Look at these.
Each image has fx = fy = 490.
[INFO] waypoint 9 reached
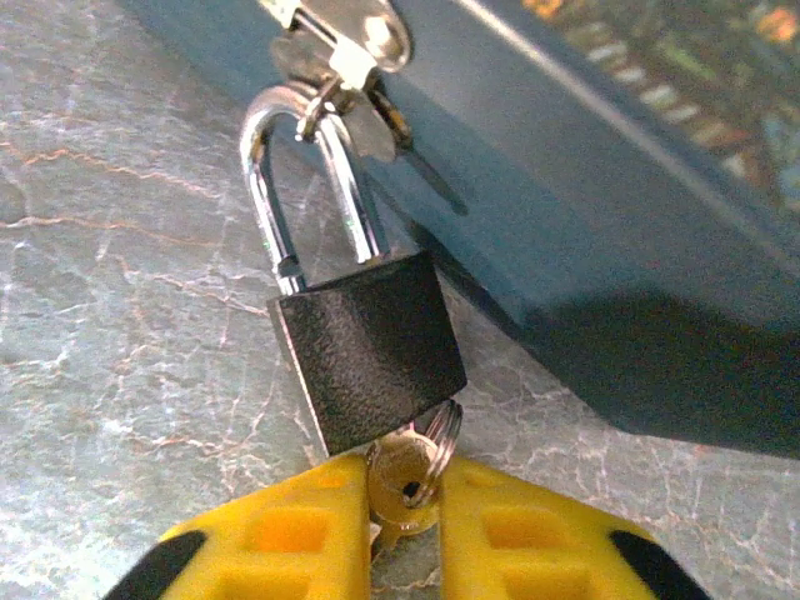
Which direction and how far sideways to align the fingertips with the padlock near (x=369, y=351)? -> left: 0.2 in
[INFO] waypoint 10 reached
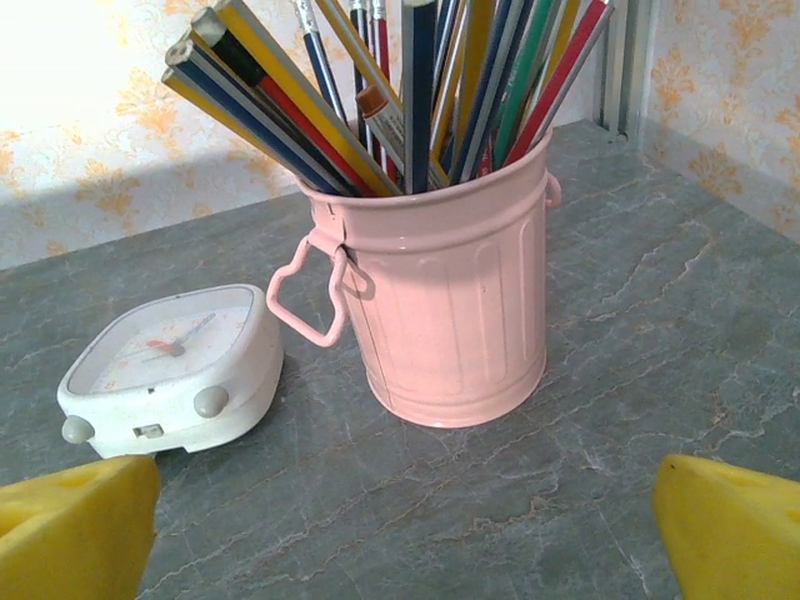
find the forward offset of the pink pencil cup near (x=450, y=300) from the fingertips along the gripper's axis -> 3.4 in
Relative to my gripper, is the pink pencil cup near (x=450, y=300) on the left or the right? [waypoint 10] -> right
